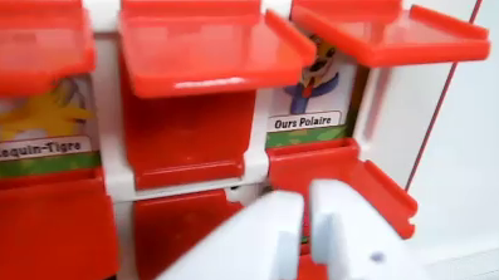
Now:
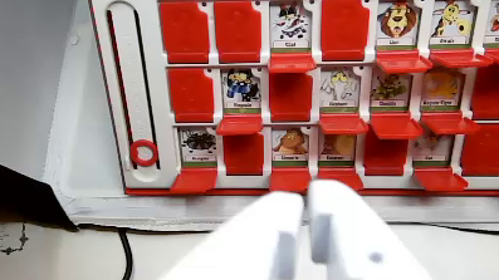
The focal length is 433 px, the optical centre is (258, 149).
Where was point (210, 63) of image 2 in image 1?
out of view
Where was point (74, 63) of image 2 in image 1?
out of view
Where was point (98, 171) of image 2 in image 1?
out of view
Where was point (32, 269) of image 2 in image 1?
out of view
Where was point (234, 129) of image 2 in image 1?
out of view
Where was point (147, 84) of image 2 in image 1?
out of view
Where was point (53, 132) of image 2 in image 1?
out of view
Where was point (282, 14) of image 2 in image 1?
out of view
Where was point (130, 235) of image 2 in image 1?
out of view
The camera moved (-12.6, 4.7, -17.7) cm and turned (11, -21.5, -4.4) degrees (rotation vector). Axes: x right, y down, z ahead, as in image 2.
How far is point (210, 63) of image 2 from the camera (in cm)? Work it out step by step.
Same point in image 1: out of view, so can't triangulate
Depth by eye ≈ 26.7 cm
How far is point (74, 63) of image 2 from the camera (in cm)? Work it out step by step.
Same point in image 1: out of view, so can't triangulate
Depth by eye ≈ 36.3 cm
